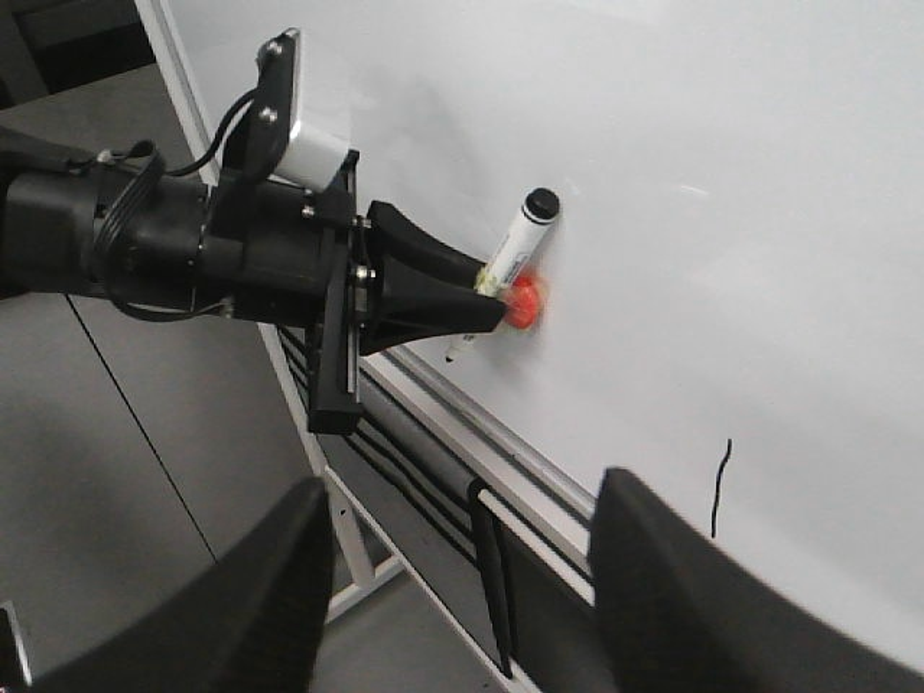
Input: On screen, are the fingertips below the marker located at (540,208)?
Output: yes
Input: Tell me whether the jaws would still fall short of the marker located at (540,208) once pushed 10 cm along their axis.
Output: yes
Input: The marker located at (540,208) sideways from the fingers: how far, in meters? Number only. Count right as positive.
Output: +0.034
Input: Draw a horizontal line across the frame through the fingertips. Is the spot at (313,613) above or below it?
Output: below
